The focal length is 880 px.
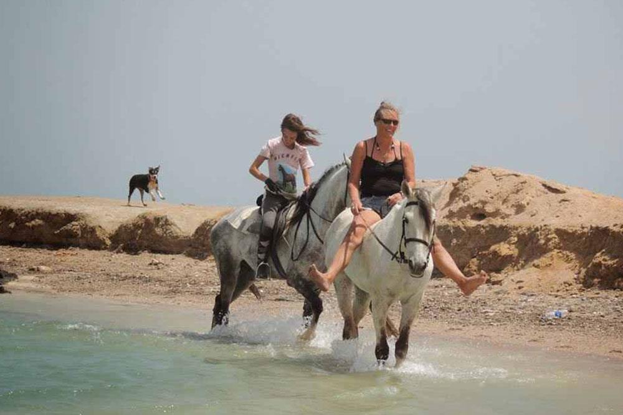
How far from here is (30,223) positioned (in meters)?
24.4

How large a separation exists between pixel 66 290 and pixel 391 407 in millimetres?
12168

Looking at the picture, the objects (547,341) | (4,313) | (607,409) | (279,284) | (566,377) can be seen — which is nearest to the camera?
(607,409)

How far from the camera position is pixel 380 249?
27.5 feet

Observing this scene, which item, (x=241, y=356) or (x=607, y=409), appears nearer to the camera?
(x=607, y=409)

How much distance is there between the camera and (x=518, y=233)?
15.8m

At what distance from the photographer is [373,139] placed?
9023mm

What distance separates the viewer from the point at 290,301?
1595cm

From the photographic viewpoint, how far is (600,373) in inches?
356

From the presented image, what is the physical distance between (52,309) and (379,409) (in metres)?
9.26

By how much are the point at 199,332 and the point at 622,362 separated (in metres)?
5.64

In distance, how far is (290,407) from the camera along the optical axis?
7.40m

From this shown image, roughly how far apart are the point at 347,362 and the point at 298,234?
1881 millimetres

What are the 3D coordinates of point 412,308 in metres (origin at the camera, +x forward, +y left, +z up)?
(8.41, -0.96, -0.96)

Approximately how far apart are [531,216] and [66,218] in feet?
42.7

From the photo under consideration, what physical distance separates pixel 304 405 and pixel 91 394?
1.97 m

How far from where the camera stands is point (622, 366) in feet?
30.9

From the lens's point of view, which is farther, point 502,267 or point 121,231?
point 121,231

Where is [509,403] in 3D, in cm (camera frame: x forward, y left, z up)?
(762, -171, -169)

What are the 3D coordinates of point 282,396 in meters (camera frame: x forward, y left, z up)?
(7.86, 0.26, -1.69)

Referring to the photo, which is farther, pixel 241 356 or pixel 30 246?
pixel 30 246

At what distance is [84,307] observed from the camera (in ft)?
51.3

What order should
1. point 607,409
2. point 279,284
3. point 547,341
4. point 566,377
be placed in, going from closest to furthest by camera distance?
1. point 607,409
2. point 566,377
3. point 547,341
4. point 279,284
